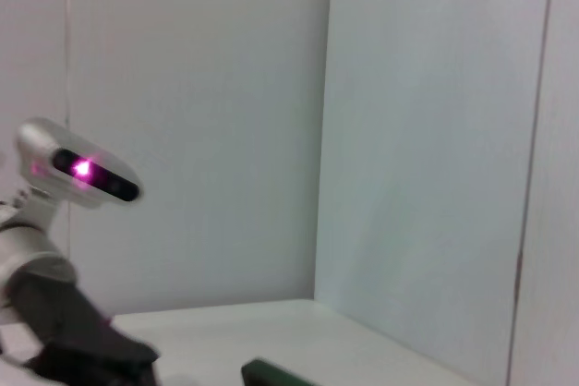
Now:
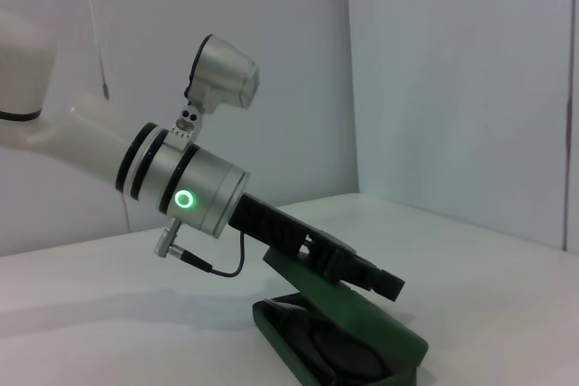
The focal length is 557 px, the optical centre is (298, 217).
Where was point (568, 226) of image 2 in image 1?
[511, 372]
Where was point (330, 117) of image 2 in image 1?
[290, 222]
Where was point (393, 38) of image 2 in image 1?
[358, 158]
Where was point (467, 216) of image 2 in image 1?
[415, 343]
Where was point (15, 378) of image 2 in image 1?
out of view
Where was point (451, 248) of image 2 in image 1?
[395, 379]
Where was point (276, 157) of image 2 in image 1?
[232, 256]
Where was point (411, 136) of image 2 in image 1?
[367, 253]
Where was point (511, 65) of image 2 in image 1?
[464, 205]
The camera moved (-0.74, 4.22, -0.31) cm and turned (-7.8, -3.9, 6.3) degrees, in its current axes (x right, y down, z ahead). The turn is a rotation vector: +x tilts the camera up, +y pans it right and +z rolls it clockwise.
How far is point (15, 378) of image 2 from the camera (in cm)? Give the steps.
Match in image 1: out of view, so can't triangulate
Depth ≈ 41.3 cm
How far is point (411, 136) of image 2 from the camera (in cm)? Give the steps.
Match in image 1: (367, 253)
Lens distortion: small
Corrected for the turn = (367, 253) rotated by (7.8, 3.9, -6.3) degrees = (405, 167)
Disparity in y = 167 - 136 = 31 px
Pixels from centre = 167 - 217 = -50 px
Depth = (focal length × move down - pixels from centre × move ahead) / disparity = (557 × 4.22 - (-50) × (-0.31)) / 31 = (2350.54 - 15.5) / 31 = 2335.04 / 31 = 75.3 cm
